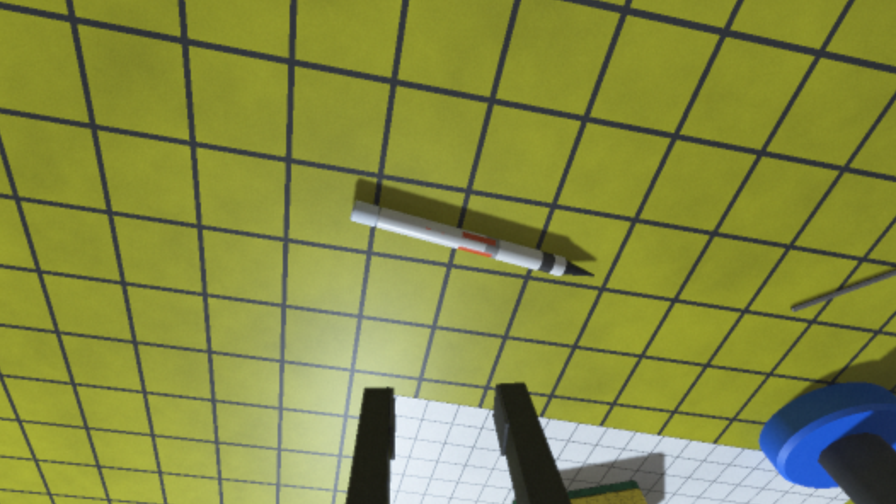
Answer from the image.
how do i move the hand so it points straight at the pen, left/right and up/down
1.8 cm right, 0.8 cm up

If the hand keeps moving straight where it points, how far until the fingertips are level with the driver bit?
9.6 cm

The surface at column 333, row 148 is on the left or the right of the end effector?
Left

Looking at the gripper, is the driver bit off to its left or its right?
Right

